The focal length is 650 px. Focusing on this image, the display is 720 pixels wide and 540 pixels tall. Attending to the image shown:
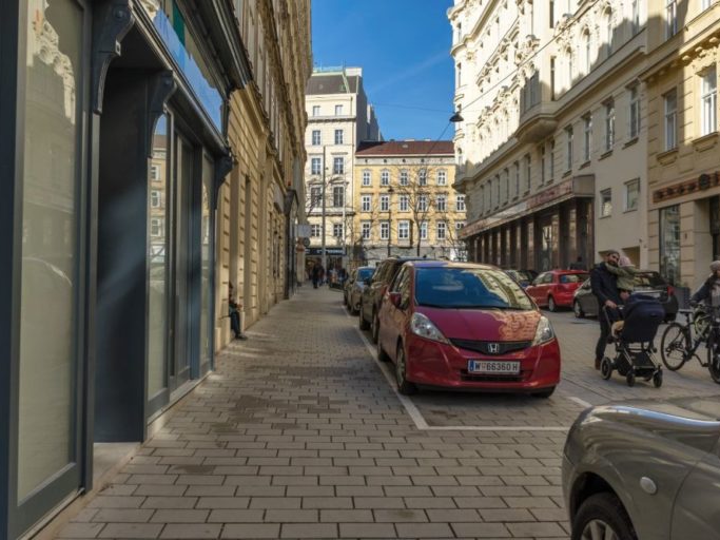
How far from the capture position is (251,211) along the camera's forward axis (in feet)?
47.5

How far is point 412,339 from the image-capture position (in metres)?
7.17

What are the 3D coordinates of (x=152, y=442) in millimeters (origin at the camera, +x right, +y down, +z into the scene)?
(-1699, 1411, 5295)

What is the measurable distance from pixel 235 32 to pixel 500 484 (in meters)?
6.77

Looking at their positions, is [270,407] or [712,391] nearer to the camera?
[270,407]

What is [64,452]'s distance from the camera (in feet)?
12.3

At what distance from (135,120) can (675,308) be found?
1519 cm

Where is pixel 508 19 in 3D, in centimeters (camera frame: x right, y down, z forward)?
(926, -1559, 4017)

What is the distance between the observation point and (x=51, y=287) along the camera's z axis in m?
3.55

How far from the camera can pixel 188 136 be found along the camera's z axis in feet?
23.8

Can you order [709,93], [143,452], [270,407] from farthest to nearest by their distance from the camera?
[709,93] → [270,407] → [143,452]

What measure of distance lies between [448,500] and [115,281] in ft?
9.77

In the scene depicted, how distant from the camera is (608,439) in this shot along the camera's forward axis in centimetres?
256

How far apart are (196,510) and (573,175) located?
28.5m

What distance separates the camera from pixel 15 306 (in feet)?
9.80

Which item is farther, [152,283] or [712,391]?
[712,391]

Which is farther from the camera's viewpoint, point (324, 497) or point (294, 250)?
point (294, 250)

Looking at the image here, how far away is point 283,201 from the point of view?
2610 cm

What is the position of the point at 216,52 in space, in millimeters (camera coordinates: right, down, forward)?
(-1808, -2747, 8159)

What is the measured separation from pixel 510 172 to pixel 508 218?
4323 mm

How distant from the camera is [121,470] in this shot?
454 centimetres

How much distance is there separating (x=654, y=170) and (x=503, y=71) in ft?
70.7

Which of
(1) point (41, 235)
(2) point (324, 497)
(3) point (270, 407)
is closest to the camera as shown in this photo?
(1) point (41, 235)
